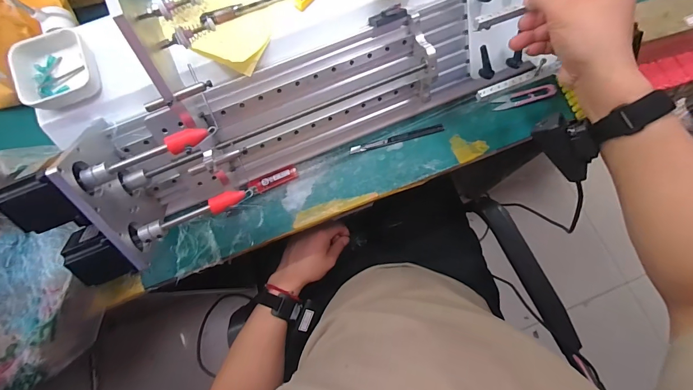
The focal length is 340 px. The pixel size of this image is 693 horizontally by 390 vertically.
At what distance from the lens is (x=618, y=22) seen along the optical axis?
299 millimetres

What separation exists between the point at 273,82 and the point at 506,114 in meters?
0.36

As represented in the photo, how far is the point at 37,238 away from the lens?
46.8cm

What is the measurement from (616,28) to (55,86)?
0.59m

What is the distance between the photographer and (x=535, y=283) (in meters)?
0.59

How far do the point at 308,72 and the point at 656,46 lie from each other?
474mm

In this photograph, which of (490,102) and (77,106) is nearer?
(77,106)

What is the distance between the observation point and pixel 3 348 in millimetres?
433

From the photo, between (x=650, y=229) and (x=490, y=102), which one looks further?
(x=490, y=102)

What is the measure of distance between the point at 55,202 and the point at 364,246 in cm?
54.8

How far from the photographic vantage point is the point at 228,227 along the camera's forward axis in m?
0.52

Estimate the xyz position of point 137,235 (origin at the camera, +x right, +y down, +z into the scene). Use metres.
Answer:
(-0.236, 0.046, 0.388)

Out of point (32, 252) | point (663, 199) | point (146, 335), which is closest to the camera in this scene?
point (663, 199)

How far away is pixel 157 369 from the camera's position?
1.21m

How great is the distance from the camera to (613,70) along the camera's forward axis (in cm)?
30.0

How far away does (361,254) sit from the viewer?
2.491 ft

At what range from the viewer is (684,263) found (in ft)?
0.96

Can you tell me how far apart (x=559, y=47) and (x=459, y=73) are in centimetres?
18.7

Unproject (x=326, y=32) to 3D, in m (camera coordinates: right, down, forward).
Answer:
(-0.026, -0.210, 0.444)

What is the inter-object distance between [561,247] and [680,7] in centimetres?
98.9

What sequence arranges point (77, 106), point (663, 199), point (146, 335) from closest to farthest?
point (663, 199)
point (77, 106)
point (146, 335)

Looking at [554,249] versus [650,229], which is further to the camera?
[554,249]

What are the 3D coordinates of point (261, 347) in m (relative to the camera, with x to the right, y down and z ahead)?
(-0.127, 0.227, 0.513)
